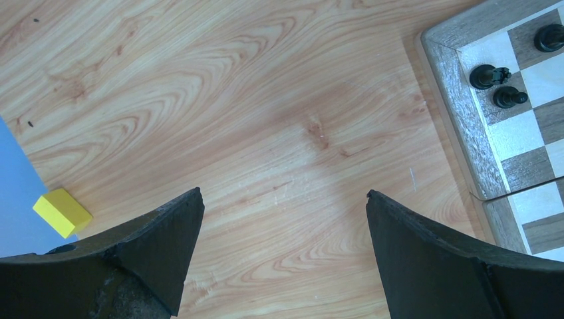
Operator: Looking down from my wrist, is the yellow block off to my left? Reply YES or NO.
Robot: YES
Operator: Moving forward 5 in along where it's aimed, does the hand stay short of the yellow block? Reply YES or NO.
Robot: NO
